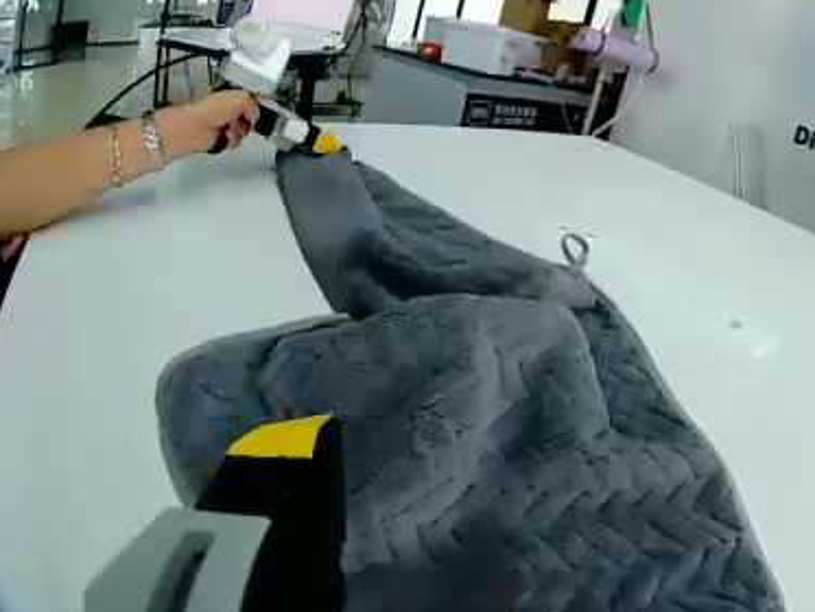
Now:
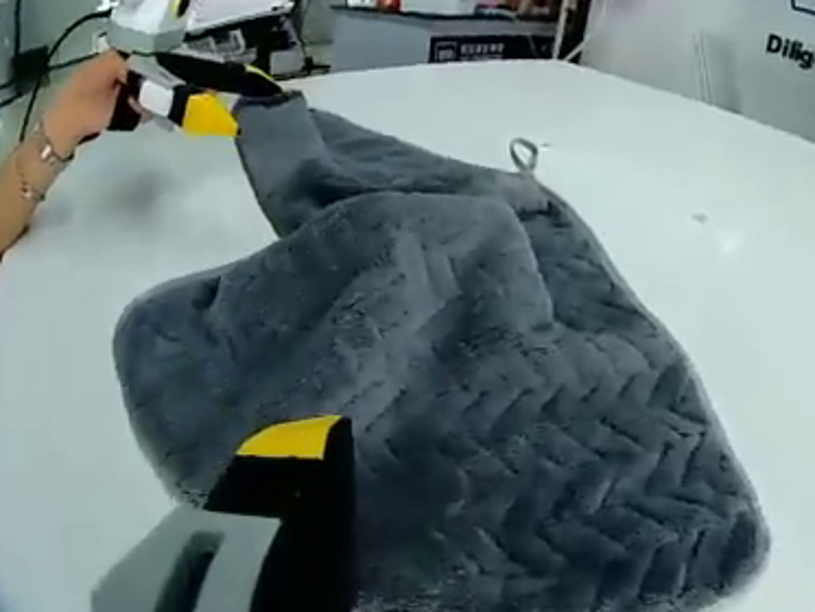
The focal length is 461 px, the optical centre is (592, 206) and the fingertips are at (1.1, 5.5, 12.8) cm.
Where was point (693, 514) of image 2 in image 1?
[729, 610]
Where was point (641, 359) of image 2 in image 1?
[687, 469]
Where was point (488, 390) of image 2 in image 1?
[550, 490]
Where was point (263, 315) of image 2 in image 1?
[330, 396]
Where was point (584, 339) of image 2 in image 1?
[641, 450]
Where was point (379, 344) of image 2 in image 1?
[455, 444]
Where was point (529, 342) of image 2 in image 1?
[593, 450]
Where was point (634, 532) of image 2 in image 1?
out of view
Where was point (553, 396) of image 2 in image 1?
[609, 499]
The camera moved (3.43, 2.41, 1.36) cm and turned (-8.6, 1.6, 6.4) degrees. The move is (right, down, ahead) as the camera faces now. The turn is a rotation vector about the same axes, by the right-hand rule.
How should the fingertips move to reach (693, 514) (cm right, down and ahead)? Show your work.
Same point in image 1: (729, 610)
Lens distortion: too large to triangulate
Depth by eye: about 14.9 cm
Right of the camera: about 4.0 cm
Down from the camera: about 12.1 cm
Offset = (right, down, depth) - fingertips = (4.0, 12.1, 14.9) - (1.1, 5.5, 12.8) = (2.9, 6.6, 2.1) cm
Would closing now pinch that exact spot? no
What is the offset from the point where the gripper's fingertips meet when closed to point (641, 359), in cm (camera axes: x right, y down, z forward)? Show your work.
Same point in image 1: (687, 469)
Lens distortion: too large to triangulate
Depth by eye: about 22.1 cm
Right of the camera: about 2.4 cm
Down from the camera: about 7.7 cm
Offset = (right, down, depth) - fingertips = (2.4, 7.7, 22.1) - (1.1, 5.5, 12.8) = (1.3, 2.2, 9.3) cm
Would closing now pinch that exact spot? no
